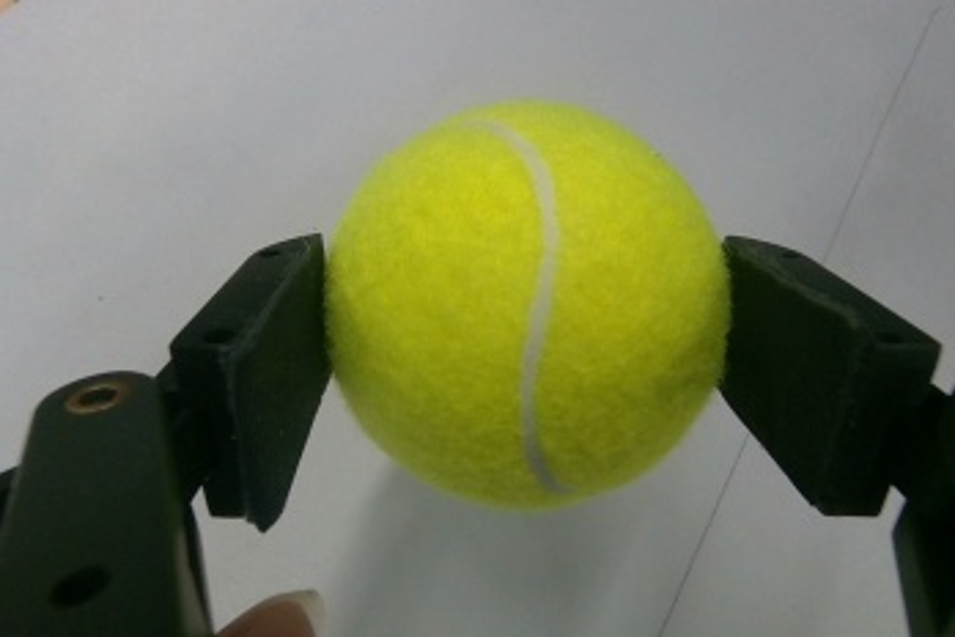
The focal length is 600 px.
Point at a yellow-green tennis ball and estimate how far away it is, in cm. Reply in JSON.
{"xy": [528, 281], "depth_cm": 7.8}
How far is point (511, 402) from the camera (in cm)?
8.1
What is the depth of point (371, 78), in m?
0.22
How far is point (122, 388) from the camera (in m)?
0.07
